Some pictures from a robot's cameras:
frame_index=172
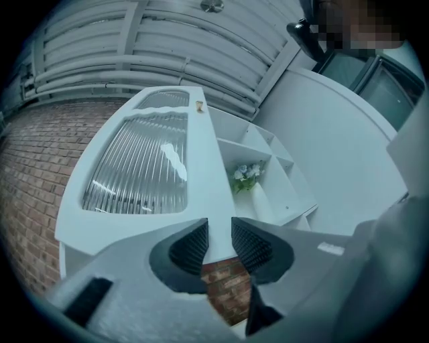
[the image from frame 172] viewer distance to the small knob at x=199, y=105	24 centimeters
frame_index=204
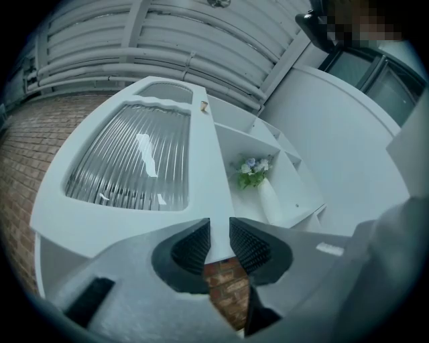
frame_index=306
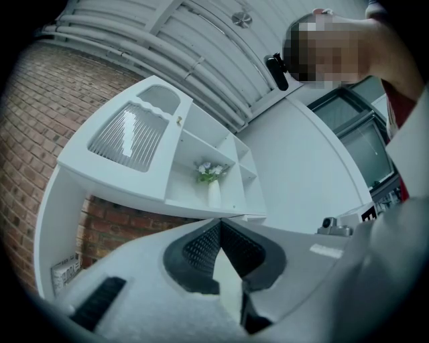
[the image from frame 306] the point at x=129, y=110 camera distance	26 centimeters
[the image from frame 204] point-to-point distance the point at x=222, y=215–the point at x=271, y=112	161 centimeters
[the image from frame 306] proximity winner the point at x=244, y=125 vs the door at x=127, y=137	the door at x=127, y=137
